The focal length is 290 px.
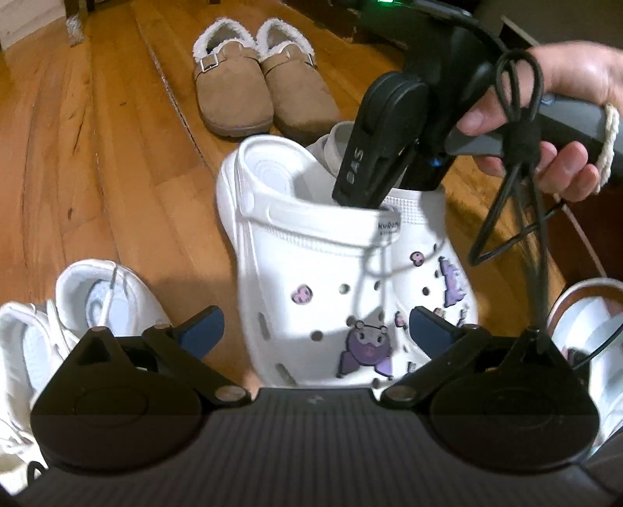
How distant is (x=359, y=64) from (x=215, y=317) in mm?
629

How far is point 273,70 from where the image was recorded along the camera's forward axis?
0.357 meters

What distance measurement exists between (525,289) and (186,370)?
46.0cm

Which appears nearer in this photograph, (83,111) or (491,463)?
(491,463)

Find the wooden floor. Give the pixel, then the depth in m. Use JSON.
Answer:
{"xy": [97, 175], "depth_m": 0.301}

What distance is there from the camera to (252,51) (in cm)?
34.5

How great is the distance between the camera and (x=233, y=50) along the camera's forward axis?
334 mm

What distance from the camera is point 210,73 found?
1.094 feet

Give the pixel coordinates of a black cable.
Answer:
(518, 195)

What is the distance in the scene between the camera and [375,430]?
4.8cm

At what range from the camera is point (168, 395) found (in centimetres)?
5.5

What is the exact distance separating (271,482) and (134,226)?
32.6cm

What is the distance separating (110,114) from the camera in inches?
13.78

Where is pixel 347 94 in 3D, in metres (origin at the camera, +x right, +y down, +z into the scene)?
(0.057, -0.272, 0.485)

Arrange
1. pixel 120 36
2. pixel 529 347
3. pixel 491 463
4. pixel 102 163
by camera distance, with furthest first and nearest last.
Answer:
pixel 120 36 → pixel 102 163 → pixel 529 347 → pixel 491 463

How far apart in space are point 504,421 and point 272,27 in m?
0.500

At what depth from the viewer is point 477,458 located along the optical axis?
36 millimetres

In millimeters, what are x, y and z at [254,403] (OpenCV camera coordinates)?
(-14, 36, 57)

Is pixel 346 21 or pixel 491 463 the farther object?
pixel 346 21
